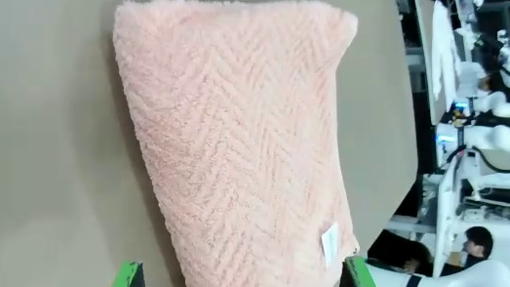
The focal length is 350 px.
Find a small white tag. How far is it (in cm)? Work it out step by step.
Pixel: (331, 236)
Opposite edges: (329, 227), (329, 265)
Apparent span = 265 - 227 = 38 px
Actual span ≈ 3.5 cm
Depth = focal length · actual span / apparent span = 350 · 3.5 / 38 = 32.2 cm
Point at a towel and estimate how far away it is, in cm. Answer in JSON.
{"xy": [229, 83], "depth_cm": 21.0}
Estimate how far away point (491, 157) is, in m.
1.614
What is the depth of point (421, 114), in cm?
151.3
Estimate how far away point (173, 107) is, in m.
0.192
